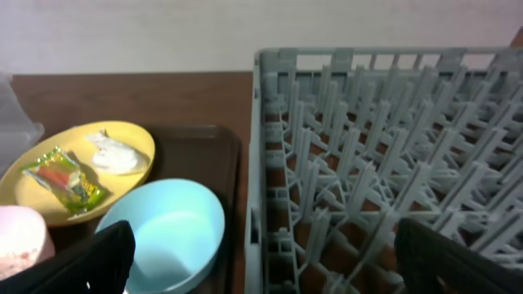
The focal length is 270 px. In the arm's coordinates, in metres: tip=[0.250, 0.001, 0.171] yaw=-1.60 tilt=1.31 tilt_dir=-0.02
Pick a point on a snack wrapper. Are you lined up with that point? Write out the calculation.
Snack wrapper: pixel (55, 171)
Where the gripper would land if lowered vertically: below the picture
Error right in the picture ≈ -0.277 m
Error up in the picture ≈ 0.196 m
Picture right, in the arm's axes = (cos(yaw), sin(yaw)) = (cos(-1.60), sin(-1.60)) = (-0.029, -1.000)
Picture up, in the arm's axes = (-sin(yaw), cos(yaw)) = (1.000, -0.029)
Move = error right * picture right + error up * picture up = -0.277 * (-0.029, -1.000) + 0.196 * (1.000, -0.029) = (0.204, 0.271) m
New position = tip + move = (0.250, 0.001) + (0.204, 0.271) = (0.454, 0.272) m
Length of the move = sqrt(0.204^2 + 0.271^2) = 0.339 m
Lined up (within 0.02 m)? 0.339 >= 0.02, so no
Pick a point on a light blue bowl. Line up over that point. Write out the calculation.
Light blue bowl: pixel (172, 209)
Where the gripper would land if lowered vertically: below the picture
Error right in the picture ≈ -0.103 m
Error up in the picture ≈ 0.133 m
Picture right, in the arm's axes = (cos(yaw), sin(yaw)) = (cos(-1.60), sin(-1.60)) = (-0.029, -1.000)
Picture up, in the arm's axes = (-sin(yaw), cos(yaw)) = (1.000, -0.029)
Move = error right * picture right + error up * picture up = -0.103 * (-0.029, -1.000) + 0.133 * (1.000, -0.029) = (0.136, 0.099) m
New position = tip + move = (0.250, 0.001) + (0.136, 0.099) = (0.386, 0.100) m
Length of the move = sqrt(0.136^2 + 0.099^2) = 0.168 m
Lined up to begin with (within 0.02 m)? 0.168 >= 0.02, so no
